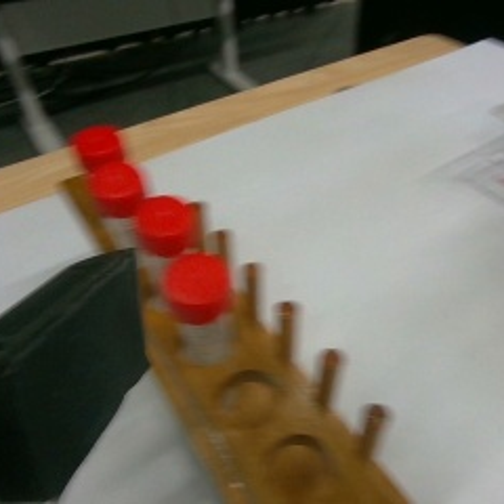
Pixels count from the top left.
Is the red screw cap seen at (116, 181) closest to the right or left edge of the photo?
left
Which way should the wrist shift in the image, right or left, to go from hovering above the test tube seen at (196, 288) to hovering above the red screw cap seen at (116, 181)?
left
